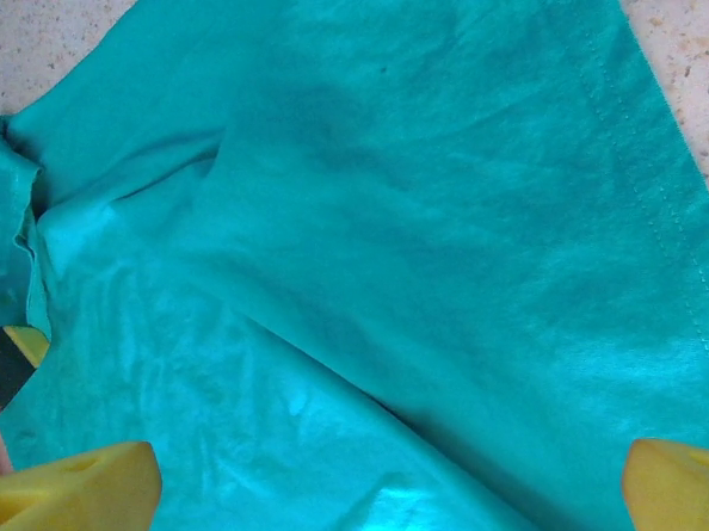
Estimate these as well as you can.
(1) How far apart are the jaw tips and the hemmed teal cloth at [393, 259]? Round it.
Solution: 11 cm.
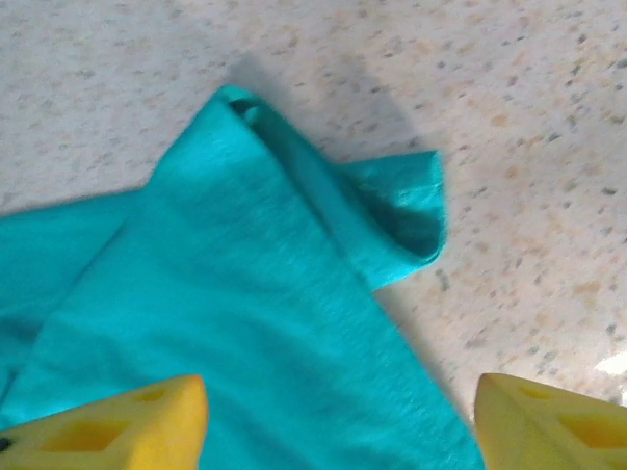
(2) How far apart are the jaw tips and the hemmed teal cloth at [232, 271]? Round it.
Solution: 8 cm.
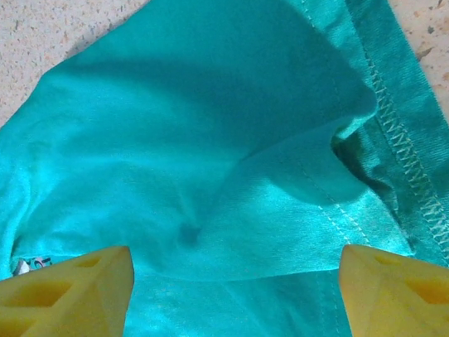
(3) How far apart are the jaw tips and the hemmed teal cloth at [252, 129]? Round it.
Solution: 5 cm.
